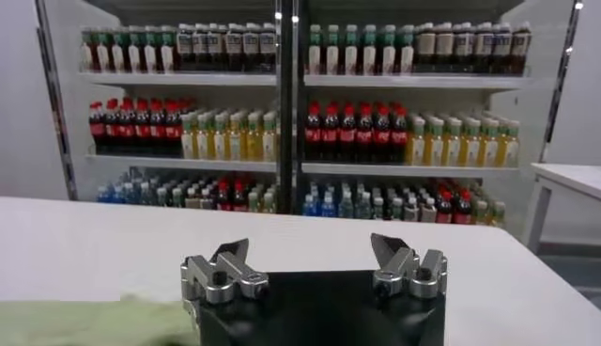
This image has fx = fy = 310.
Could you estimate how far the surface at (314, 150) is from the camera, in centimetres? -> 132.2 cm
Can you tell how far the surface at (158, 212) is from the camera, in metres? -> 0.610 m
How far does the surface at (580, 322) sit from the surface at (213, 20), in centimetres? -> 164.9 cm
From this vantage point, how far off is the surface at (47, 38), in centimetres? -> 123.7 cm
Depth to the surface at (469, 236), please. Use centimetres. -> 52.2 cm
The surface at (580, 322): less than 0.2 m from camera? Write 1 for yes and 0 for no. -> 0
